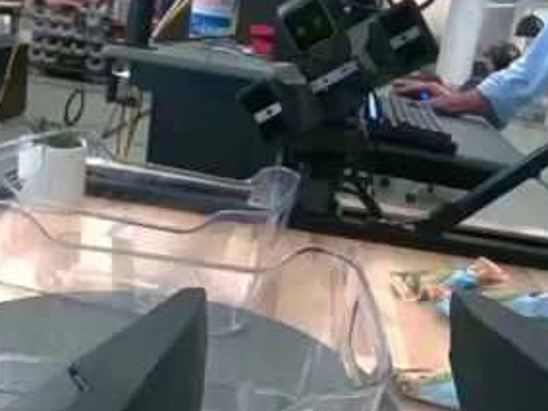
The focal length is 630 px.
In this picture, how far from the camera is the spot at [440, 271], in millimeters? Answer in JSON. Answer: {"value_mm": 550}
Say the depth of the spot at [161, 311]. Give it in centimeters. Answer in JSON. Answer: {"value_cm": 9.5}
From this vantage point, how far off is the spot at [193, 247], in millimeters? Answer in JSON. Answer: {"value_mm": 515}
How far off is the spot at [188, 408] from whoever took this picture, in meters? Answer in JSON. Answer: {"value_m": 0.091}
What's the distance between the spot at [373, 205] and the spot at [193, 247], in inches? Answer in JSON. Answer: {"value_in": 9.3}
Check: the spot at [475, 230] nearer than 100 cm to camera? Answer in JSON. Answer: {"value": true}
